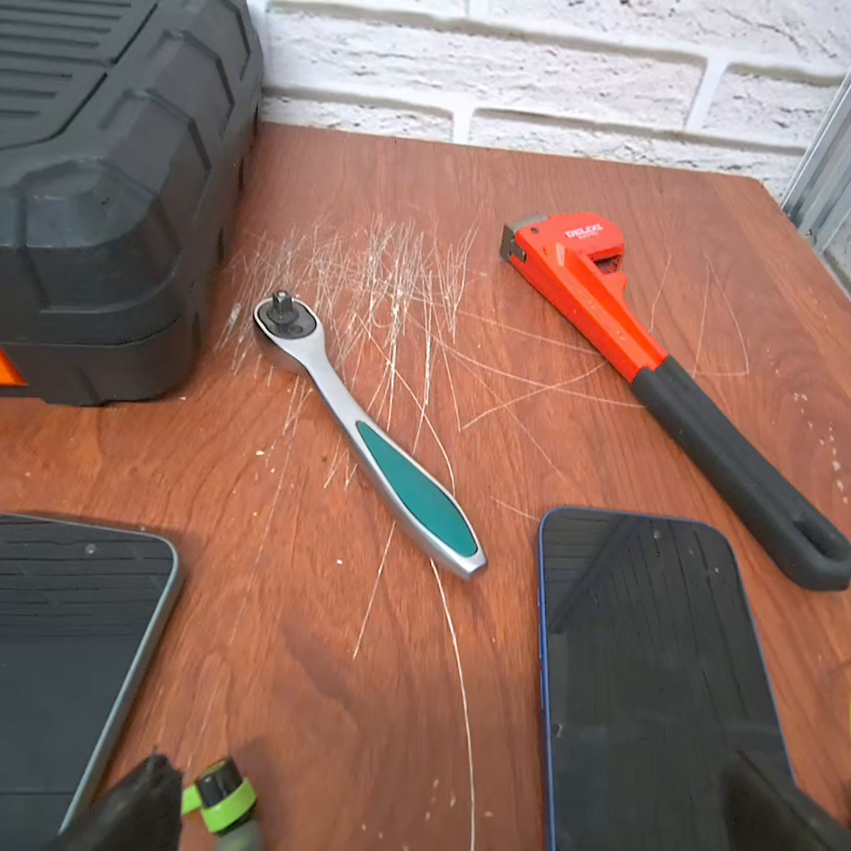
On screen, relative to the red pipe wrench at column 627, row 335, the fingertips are lower.
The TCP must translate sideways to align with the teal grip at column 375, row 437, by 31 mm to the left.
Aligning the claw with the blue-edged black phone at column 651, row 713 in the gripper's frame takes 56 mm to the right and 39 mm down.
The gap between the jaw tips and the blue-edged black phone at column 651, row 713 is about 85 mm.
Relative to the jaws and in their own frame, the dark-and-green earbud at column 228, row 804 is 56 mm to the left, 39 mm down and 23 mm forward.
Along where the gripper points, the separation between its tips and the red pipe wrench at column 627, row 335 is 193 mm.
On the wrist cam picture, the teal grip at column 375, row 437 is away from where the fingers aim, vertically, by 8 mm up.
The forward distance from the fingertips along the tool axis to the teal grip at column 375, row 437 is 127 mm.
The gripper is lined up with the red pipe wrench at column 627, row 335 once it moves 79 mm to the right and 29 mm up.
